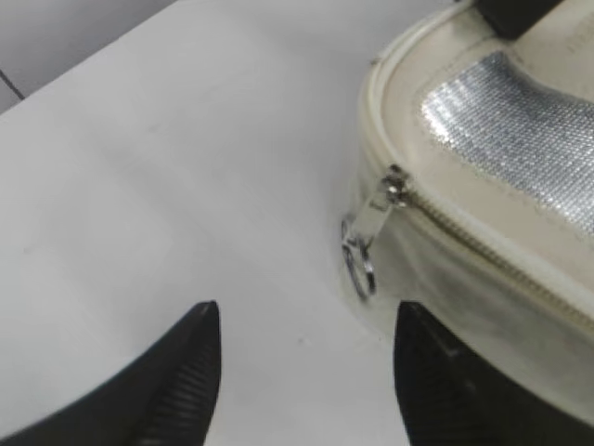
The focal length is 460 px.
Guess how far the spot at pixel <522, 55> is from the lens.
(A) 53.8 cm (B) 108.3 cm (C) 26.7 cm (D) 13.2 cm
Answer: (D)
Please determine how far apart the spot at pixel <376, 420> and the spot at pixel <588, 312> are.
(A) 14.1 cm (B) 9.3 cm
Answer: (A)
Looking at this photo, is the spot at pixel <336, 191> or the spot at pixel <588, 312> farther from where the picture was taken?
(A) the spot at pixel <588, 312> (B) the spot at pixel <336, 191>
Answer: (B)
